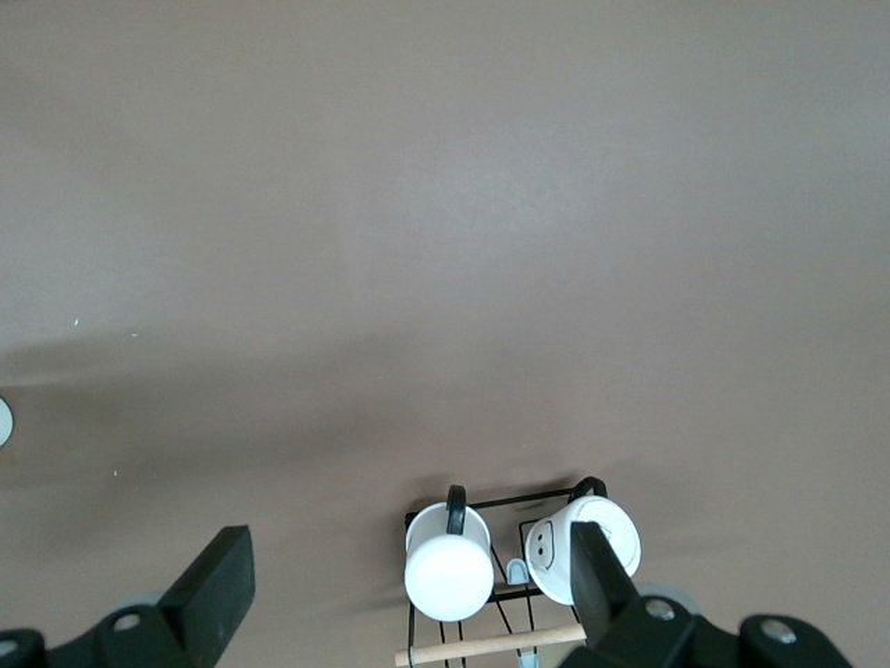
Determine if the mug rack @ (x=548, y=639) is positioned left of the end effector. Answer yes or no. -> No.
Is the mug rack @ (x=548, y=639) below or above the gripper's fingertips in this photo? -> Below.
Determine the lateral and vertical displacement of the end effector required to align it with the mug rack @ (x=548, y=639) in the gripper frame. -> 11.1cm right / 27.3cm down.
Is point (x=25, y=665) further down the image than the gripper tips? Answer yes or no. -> Yes.
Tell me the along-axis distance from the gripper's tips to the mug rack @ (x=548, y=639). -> ~32.3cm.
